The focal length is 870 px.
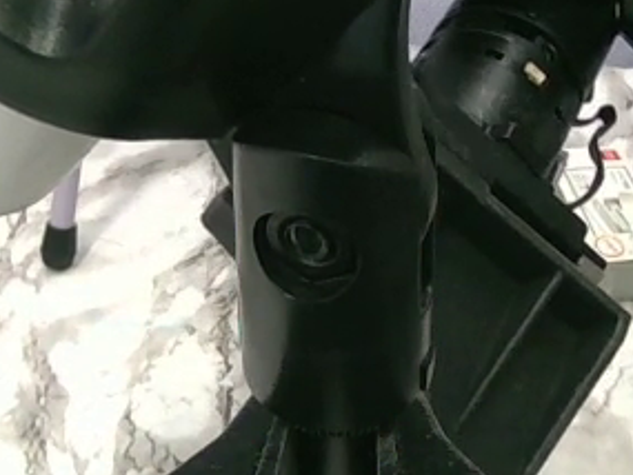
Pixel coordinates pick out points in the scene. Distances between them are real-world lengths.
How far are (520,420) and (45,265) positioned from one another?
0.372 meters

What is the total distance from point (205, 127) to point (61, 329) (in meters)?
0.415

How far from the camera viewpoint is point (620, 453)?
41.3 centimetres

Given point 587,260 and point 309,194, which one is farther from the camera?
point 587,260

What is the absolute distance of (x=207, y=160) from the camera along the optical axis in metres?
0.599

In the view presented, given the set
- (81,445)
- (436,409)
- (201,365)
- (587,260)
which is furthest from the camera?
(201,365)

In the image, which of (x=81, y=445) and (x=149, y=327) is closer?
(x=81, y=445)

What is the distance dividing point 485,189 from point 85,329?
31.9 centimetres

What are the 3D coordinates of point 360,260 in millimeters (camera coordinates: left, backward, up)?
(-5, -96, -3)

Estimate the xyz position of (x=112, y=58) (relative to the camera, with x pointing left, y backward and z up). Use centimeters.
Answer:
(1.9, -8.3, 1.6)

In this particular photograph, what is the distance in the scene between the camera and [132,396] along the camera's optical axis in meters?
0.446

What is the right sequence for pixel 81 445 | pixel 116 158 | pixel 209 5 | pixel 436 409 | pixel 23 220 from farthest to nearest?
pixel 116 158 > pixel 23 220 > pixel 81 445 > pixel 436 409 > pixel 209 5

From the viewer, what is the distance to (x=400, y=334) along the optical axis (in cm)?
10.4

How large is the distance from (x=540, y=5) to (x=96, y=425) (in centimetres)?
29.1

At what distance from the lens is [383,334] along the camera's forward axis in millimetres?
102

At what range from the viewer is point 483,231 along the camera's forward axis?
21.8cm

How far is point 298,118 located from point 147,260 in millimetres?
445

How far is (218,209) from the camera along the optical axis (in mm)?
277

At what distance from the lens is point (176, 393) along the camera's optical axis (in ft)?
1.462

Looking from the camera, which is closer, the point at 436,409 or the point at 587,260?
the point at 436,409

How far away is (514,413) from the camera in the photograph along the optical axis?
0.212 metres

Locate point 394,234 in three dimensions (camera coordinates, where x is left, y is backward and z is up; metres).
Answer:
(-0.009, -0.095, 0.000)
